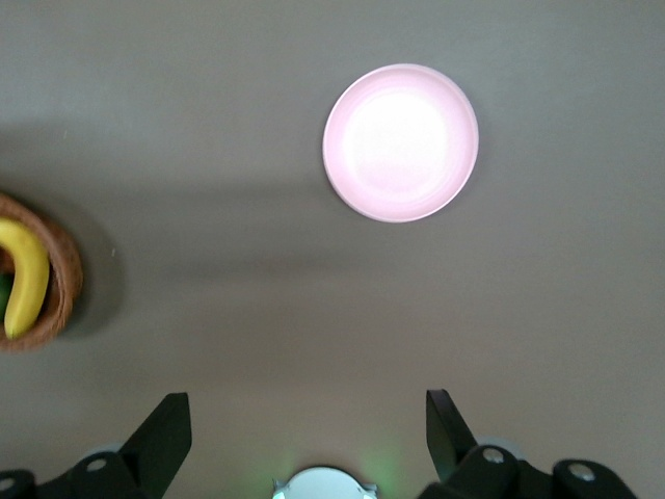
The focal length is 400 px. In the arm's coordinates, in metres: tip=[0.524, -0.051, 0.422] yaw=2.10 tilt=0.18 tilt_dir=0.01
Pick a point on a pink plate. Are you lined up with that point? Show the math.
Pink plate: pixel (400, 142)
Where the gripper would land: (351, 212)
Gap right in the picture ≈ 0.066 m
Gap up in the picture ≈ 0.095 m
Picture right, in the arm's axes = (cos(yaw), sin(yaw)) = (cos(2.10), sin(2.10)) = (-0.505, 0.863)
Picture up, in the arm's axes = (-sin(yaw), cos(yaw)) = (-0.863, -0.505)
Move = gap right × picture right + gap up × picture up = 0.066 × (-0.505, 0.863) + 0.095 × (-0.863, -0.505) = (-0.115, 0.009) m
New position = tip + move = (0.524, -0.051) + (-0.115, 0.009) = (0.409, -0.042) m
Length of the move = √((-0.115)² + 0.009²) = 0.115 m
Lined up (within 0.02 m)? 0.115 ≥ 0.02, so no
